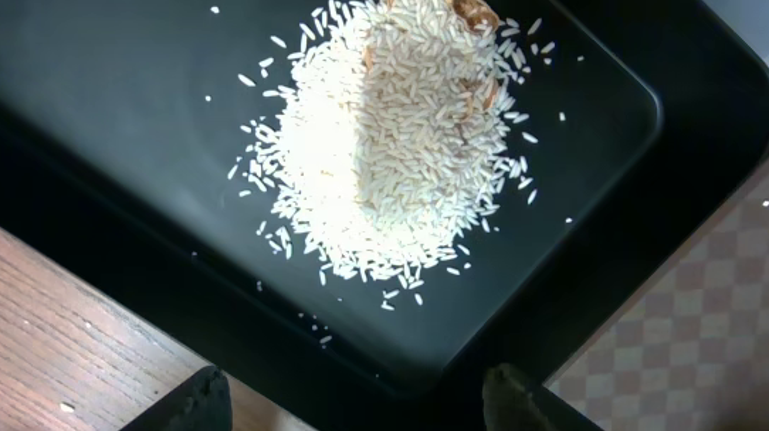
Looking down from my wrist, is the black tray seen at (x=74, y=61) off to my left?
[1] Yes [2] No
1
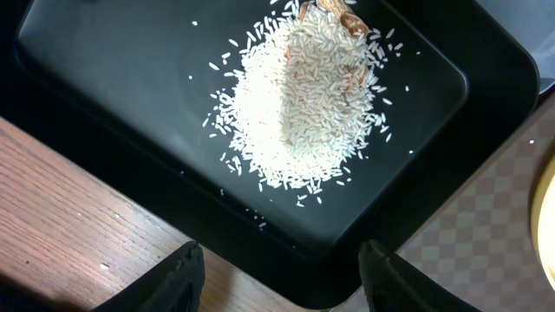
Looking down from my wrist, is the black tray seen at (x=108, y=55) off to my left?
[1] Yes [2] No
1
